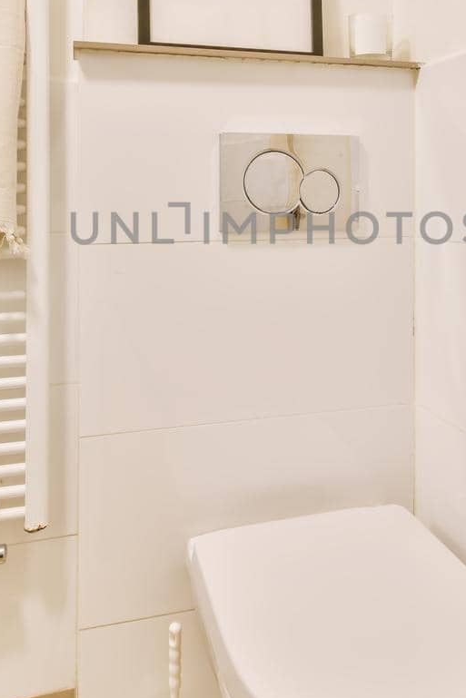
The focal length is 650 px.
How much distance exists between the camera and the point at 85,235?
1.06 metres

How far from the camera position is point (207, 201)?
109cm

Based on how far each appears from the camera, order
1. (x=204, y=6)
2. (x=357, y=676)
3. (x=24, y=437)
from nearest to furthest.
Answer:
(x=357, y=676) → (x=204, y=6) → (x=24, y=437)

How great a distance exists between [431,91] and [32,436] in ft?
3.17

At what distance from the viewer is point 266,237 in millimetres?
1118

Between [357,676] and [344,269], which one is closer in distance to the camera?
[357,676]

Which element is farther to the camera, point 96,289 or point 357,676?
point 96,289

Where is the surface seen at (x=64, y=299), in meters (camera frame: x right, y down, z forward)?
(-0.34, -0.11, 1.34)

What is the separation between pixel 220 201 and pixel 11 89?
429mm

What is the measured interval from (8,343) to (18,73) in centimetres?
51

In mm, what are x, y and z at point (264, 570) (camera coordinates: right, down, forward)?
(50, 305, 1009)

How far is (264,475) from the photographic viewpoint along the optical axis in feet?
3.93

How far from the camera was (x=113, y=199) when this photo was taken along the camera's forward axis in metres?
1.05

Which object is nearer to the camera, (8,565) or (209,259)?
(209,259)

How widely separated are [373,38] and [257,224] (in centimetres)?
41

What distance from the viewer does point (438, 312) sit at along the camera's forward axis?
113 cm

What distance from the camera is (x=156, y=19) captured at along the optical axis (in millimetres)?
1046

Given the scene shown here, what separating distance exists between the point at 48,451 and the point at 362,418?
611 millimetres

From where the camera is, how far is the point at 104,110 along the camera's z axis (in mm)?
1020

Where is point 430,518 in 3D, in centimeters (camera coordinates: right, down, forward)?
(36, 30, 124)

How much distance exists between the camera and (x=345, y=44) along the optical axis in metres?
1.15

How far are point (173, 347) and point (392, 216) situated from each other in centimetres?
47

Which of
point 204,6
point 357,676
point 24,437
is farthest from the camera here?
point 24,437
